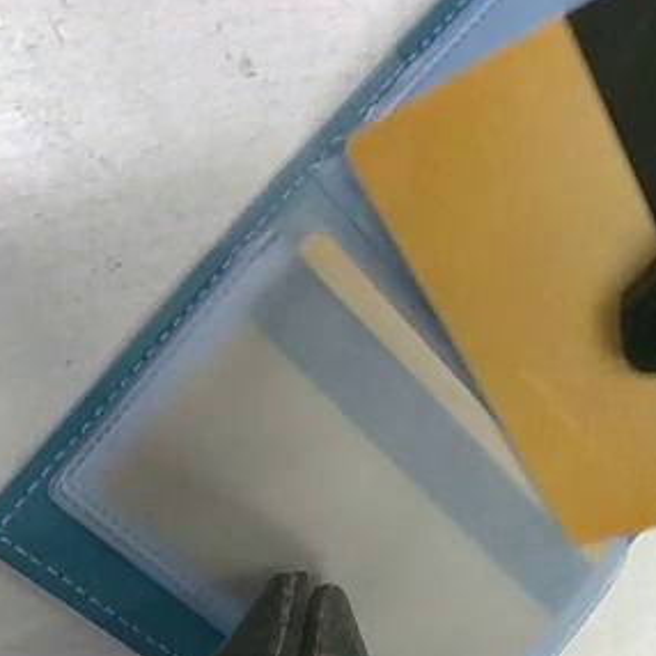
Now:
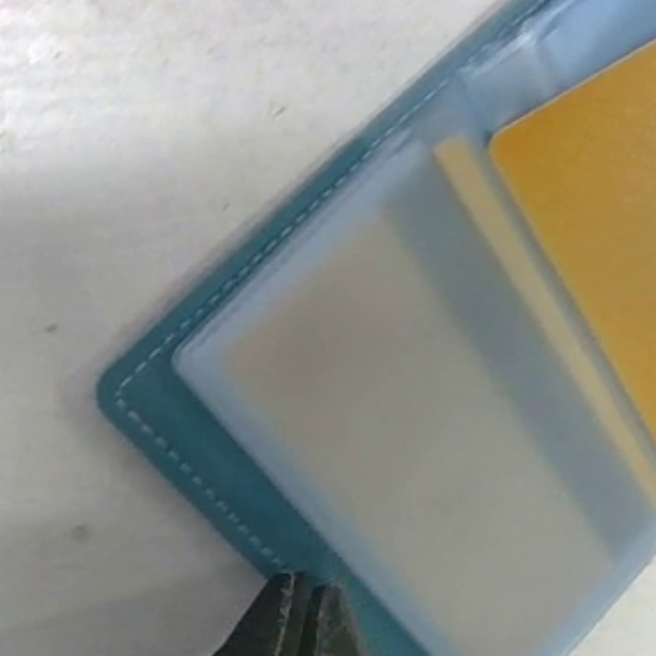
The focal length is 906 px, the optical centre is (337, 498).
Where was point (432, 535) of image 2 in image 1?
hidden
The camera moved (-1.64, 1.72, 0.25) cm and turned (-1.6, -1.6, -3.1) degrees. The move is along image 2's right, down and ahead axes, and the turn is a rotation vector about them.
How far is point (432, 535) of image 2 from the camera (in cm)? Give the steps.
Match in image 1: hidden, so can't triangulate
Estimated depth ≈ 16.5 cm
